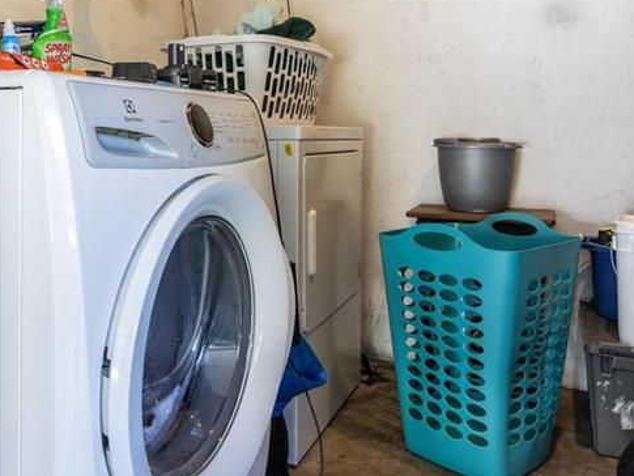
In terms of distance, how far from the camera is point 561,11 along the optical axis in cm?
225

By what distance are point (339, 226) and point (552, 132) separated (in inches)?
35.0

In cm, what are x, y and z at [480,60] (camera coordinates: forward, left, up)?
(234, -58, 66)

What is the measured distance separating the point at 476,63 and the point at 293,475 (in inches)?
60.7

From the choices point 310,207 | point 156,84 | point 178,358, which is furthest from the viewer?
point 310,207

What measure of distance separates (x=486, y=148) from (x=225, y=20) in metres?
1.18

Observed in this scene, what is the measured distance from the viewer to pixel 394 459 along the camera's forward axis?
1.91 m

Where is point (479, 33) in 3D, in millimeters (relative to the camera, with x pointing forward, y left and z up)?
(2322, -578, 755)

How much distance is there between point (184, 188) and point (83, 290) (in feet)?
0.83

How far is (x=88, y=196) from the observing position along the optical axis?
0.78 metres

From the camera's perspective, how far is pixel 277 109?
6.17 feet

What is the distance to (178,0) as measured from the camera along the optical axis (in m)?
2.42

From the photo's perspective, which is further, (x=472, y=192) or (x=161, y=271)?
(x=472, y=192)

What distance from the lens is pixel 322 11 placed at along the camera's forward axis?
96.2 inches

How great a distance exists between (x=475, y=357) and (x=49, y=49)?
130 cm

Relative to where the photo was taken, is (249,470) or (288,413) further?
(288,413)

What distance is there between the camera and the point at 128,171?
84cm

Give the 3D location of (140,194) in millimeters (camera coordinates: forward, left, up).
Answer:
(865, 256, 63)

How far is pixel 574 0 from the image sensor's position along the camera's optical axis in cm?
224

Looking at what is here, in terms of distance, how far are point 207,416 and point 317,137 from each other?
0.85 m

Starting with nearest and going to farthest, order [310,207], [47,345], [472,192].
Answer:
[47,345], [310,207], [472,192]

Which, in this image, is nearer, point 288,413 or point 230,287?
point 230,287

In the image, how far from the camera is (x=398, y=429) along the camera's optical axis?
6.85 feet
